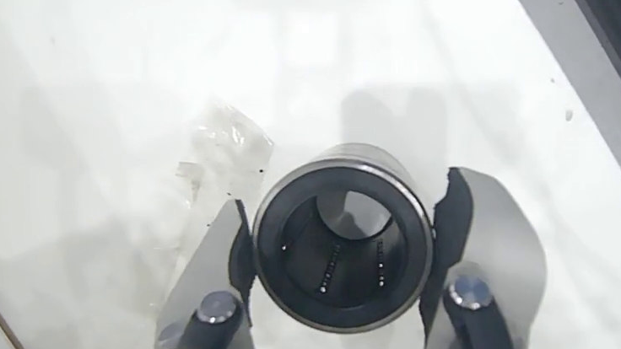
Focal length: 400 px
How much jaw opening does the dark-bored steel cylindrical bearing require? approximately 48 millimeters
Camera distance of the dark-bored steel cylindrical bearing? approximately 128 millimeters
